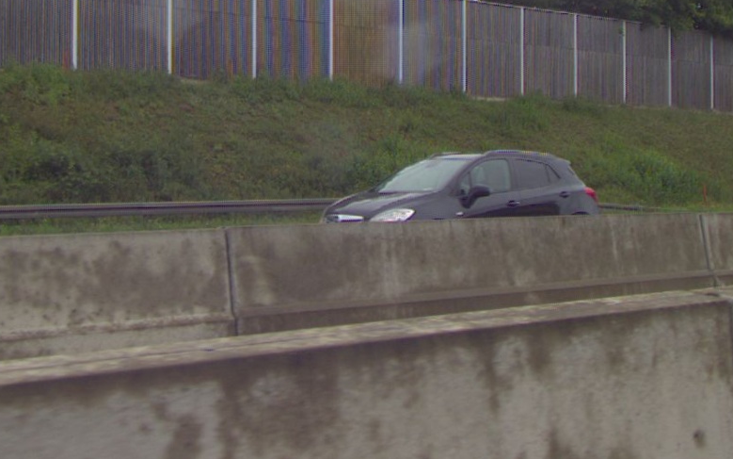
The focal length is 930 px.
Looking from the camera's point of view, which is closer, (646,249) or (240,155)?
(646,249)

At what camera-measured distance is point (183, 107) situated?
109 ft

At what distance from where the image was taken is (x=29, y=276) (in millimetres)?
6161

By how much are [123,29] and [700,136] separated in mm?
31689

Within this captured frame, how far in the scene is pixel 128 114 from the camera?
31.4 metres

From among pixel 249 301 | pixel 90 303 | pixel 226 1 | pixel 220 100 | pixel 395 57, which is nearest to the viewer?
pixel 90 303

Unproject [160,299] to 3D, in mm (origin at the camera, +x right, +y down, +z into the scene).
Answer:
(-1523, 499, 6748)

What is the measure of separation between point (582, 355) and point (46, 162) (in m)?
26.0

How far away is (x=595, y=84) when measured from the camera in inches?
2057

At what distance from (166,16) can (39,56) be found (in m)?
6.02

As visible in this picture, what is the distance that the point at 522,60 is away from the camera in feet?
160

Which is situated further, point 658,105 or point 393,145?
point 658,105

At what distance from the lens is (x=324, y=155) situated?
33.1 metres

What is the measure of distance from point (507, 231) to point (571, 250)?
2.73 feet

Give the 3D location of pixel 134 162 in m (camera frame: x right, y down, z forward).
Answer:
(-7.30, -1.97, 28.33)

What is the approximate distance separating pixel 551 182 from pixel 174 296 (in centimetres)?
732

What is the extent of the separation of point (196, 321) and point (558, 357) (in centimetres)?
406

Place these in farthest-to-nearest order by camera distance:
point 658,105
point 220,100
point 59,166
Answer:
point 658,105 → point 220,100 → point 59,166

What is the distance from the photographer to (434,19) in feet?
147

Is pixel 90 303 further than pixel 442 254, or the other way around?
pixel 442 254

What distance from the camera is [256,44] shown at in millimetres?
38585

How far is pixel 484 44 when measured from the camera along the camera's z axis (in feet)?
154

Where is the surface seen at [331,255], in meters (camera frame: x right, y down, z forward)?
(-0.30, 0.20, 7.70)
